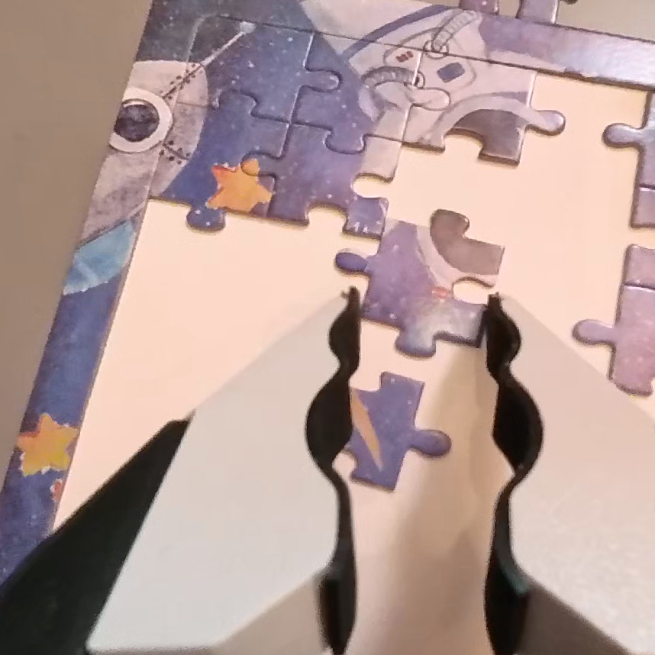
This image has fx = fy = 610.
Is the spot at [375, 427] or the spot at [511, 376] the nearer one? The spot at [511, 376].
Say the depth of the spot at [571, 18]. 166 mm.
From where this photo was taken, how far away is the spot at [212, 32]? 182 mm.
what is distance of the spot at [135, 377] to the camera 162 mm.
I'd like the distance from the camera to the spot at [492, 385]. 147 mm.
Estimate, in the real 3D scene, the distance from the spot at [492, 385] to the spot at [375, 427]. 30 mm.
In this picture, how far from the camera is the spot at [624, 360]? 142 mm.
